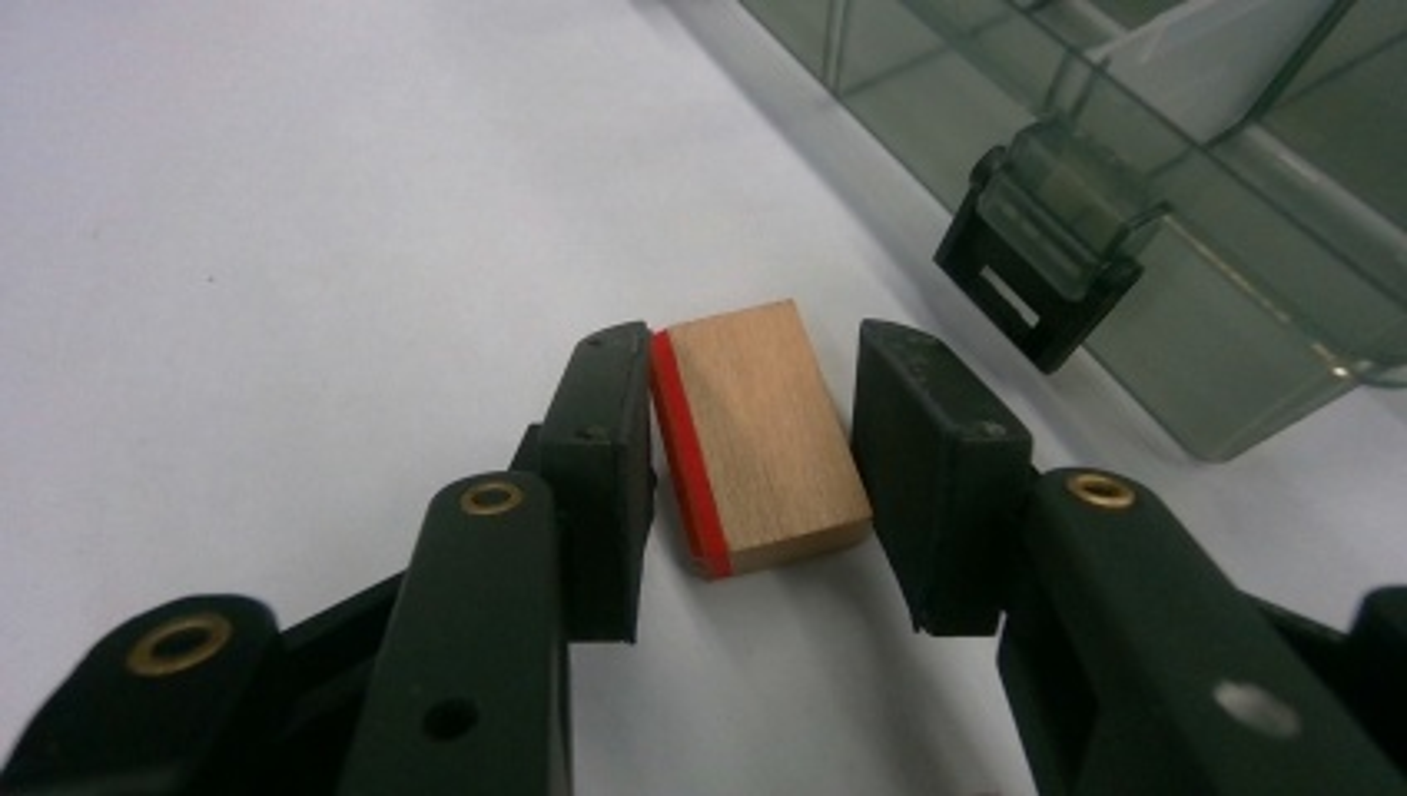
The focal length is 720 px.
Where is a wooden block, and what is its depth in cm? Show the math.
Position in the image: (774, 505)
Opposite edges: (671, 458), (835, 417)
Size in pixels = sqrt((835 - 671)^2 + (458 - 417)^2) = 169 px
True size ≈ 2.1 cm
Distance from the camera = focal length * true size / size in pixels = 720 * 2.1 / 169 = 8.9 cm
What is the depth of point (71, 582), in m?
0.108
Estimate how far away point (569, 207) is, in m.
0.137
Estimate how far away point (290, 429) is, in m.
0.118
